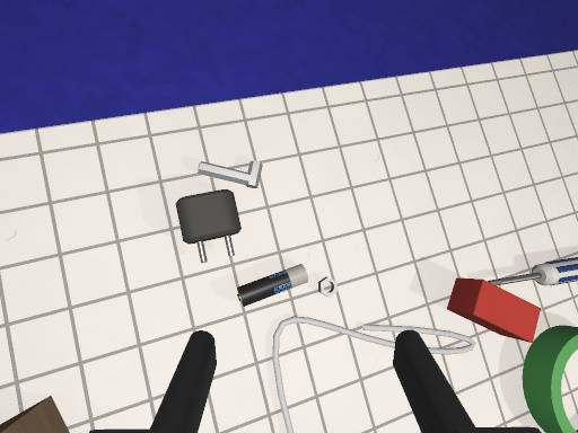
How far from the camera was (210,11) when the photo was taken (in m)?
1.18

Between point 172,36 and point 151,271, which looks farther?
point 172,36

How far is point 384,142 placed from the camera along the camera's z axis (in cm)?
27.1

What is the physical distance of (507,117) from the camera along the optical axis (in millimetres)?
302

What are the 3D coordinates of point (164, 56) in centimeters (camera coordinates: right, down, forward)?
(-44.5, -57.0, 112.1)

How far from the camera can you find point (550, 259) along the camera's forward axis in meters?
0.29

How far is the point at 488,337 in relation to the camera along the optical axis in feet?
0.86

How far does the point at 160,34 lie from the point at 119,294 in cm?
121.1

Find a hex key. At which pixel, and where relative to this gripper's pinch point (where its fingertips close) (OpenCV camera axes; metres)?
(233,174), offset (-0.047, -0.079, 0.122)

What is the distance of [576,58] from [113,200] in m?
0.47

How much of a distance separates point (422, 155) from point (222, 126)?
17.3cm

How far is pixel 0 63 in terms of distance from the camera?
1.01 metres

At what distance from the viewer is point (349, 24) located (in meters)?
1.30

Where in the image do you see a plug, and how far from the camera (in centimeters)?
[209, 219], 21.0 centimeters

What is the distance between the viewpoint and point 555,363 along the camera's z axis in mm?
244

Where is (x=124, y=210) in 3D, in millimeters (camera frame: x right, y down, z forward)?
(-116, -4, 221)

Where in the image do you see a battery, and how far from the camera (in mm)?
(272, 284), 220 mm

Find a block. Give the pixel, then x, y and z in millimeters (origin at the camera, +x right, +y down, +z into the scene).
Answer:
(495, 308), at (154, 69, 234)

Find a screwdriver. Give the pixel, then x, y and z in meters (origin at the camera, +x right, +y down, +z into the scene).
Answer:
(546, 273), at (0.217, 0.048, 0.264)

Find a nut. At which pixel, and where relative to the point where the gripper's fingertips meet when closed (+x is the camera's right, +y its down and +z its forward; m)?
[331, 291], offset (0.026, 0.009, 0.127)

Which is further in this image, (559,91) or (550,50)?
(550,50)

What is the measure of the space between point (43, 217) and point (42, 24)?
49.35 inches

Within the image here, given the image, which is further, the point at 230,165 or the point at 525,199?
the point at 525,199
